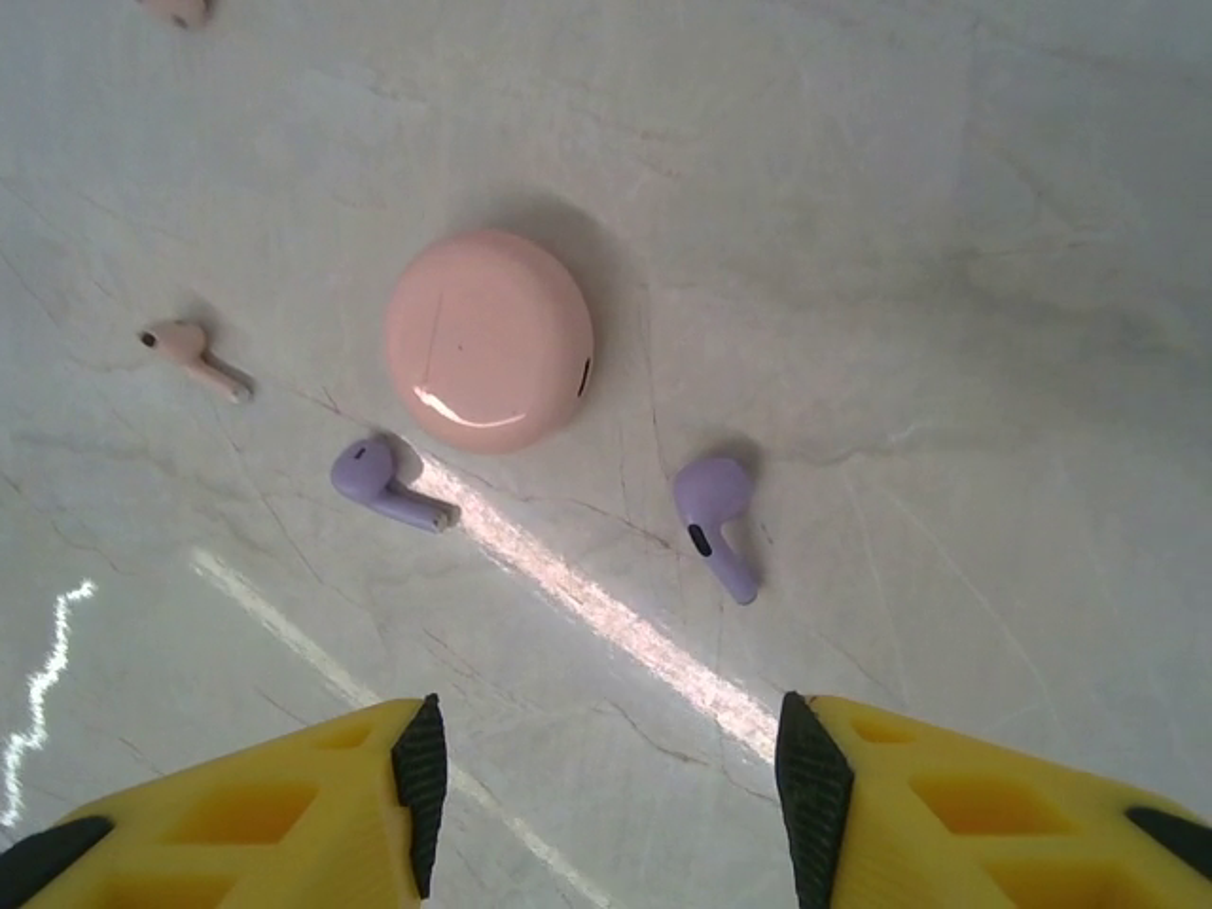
<question>If the pink earbud seen at x=178, y=341 and the purple earbud seen at x=712, y=487 are sorted by x with reverse=False, which ends up last, the purple earbud seen at x=712, y=487 or the pink earbud seen at x=178, y=341?</question>
<answer>the purple earbud</answer>
<question>Is this statement false or true: the purple earbud seen at x=712, y=487 is not to the left of the pink earbud seen at x=178, y=341?</question>
<answer>true</answer>
